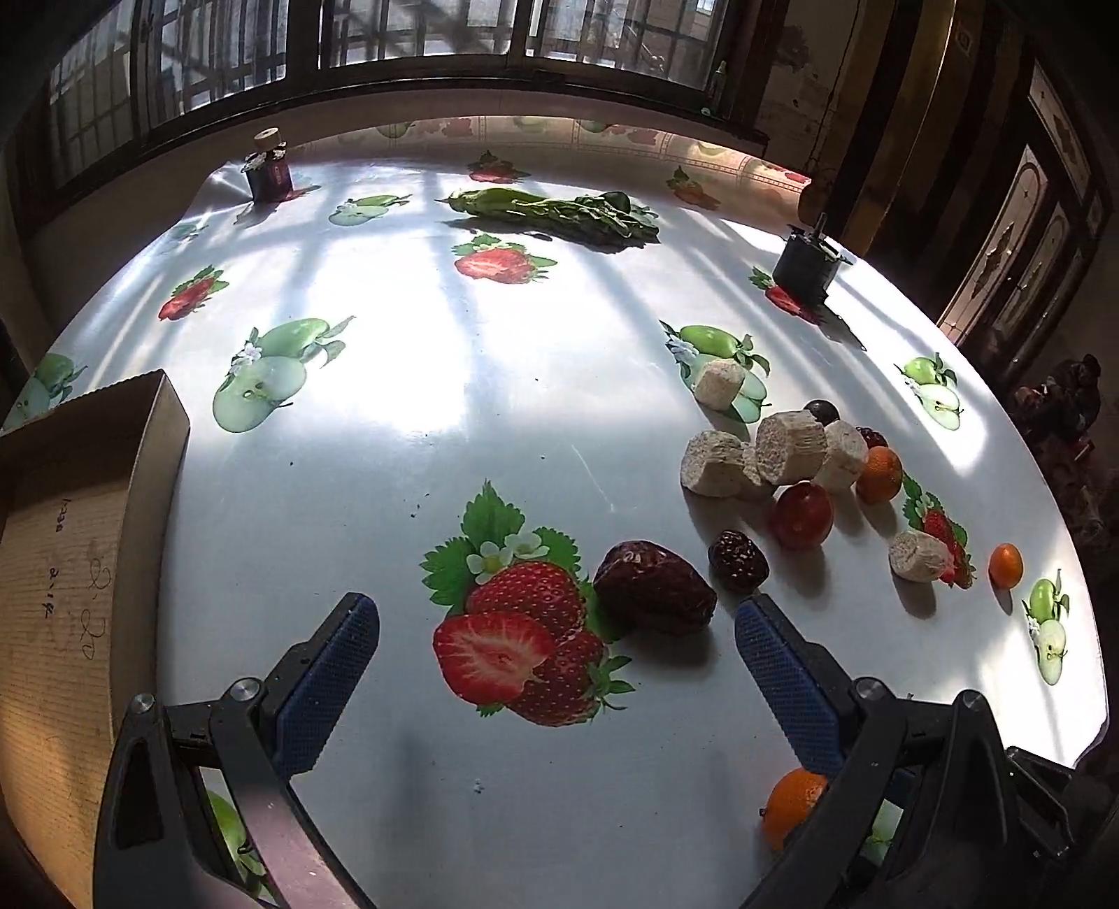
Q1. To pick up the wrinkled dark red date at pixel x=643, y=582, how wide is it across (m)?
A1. 0.028

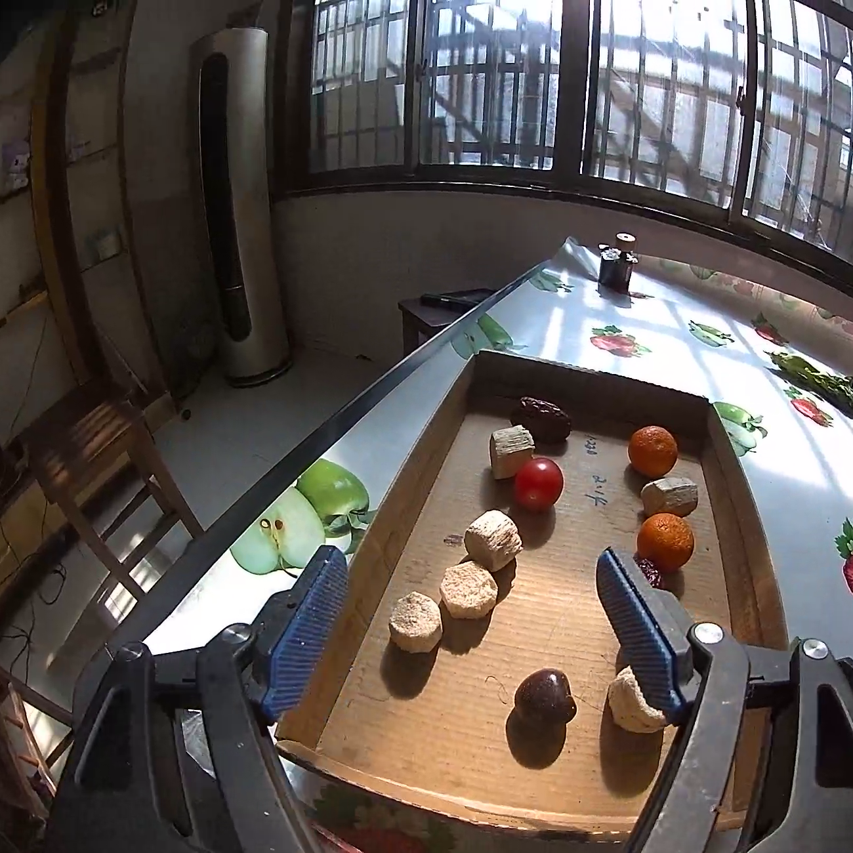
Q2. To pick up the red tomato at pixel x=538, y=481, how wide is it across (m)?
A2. 0.028

